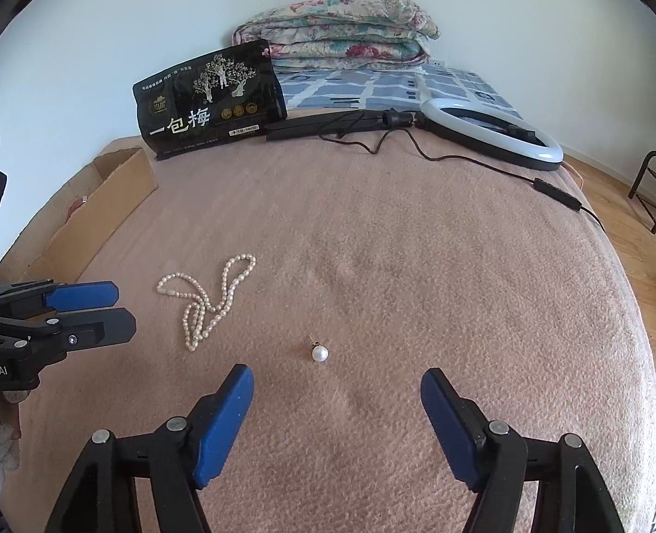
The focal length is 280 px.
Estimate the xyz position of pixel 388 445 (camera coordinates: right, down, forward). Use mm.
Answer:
(30, 89, 119)

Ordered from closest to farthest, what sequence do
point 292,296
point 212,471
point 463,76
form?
point 212,471 → point 292,296 → point 463,76

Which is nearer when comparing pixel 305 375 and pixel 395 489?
pixel 395 489

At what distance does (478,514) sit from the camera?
0.03 meters

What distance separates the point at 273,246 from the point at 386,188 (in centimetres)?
12.5

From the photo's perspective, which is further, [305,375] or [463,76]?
[463,76]

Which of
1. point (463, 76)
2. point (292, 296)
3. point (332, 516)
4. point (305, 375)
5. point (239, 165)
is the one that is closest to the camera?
point (332, 516)

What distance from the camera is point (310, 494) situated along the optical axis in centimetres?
10.5

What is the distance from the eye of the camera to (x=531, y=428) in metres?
0.11

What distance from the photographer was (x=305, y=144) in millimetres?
350

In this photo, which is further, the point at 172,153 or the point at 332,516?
the point at 172,153

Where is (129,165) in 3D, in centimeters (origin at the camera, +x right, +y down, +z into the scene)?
(-24.1, -12.9, 26.8)

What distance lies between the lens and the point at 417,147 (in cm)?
31.5

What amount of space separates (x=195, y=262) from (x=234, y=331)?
0.270ft

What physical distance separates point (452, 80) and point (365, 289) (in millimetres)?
1018

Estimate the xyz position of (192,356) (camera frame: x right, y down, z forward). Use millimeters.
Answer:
(-87, 56, 160)

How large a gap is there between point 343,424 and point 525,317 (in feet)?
0.46

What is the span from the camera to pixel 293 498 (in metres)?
0.10

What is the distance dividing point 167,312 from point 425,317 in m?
0.18

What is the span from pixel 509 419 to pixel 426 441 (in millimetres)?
51

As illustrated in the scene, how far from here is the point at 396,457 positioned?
0.374 feet

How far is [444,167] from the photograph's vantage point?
0.29 meters

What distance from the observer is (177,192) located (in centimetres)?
30.6
